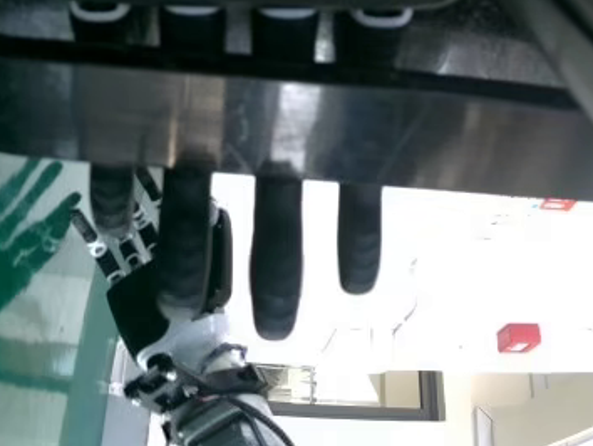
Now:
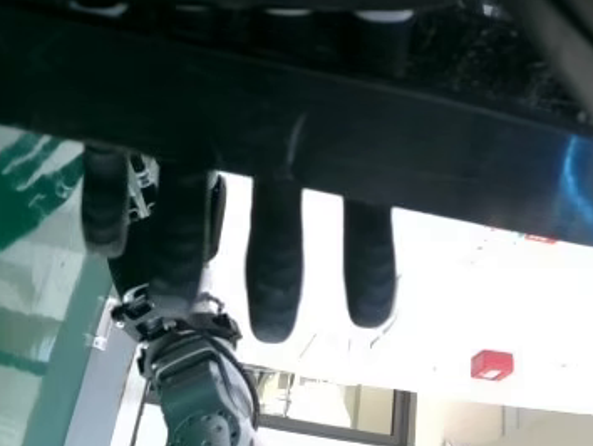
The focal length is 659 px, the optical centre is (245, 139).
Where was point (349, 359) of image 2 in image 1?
[373, 349]
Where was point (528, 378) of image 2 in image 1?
[557, 345]
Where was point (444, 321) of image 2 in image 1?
[466, 299]
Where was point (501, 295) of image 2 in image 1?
[522, 267]
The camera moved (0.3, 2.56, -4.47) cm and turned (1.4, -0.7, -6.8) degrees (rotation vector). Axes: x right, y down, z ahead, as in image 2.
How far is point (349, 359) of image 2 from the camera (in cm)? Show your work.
In image 1: (373, 349)
Lens distortion: too large to triangulate
Estimated depth ~ 130.0 cm
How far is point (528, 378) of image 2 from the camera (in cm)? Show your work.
In image 1: (557, 345)
Lens distortion: too large to triangulate
Estimated depth ~ 123.9 cm
